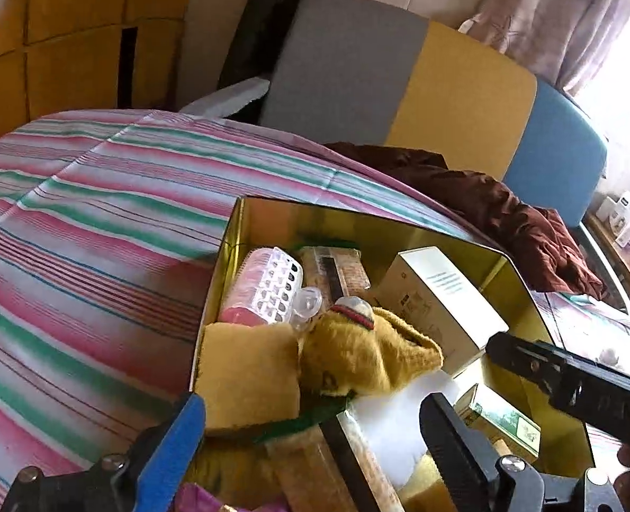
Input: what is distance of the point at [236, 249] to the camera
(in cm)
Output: ~26.4 centimeters.
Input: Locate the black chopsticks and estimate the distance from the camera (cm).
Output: No black chopsticks visible.
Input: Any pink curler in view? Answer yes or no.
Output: Yes.
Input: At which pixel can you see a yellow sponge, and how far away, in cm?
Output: [250, 376], 15.7 centimeters
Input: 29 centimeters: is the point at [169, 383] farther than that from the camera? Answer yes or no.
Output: No.
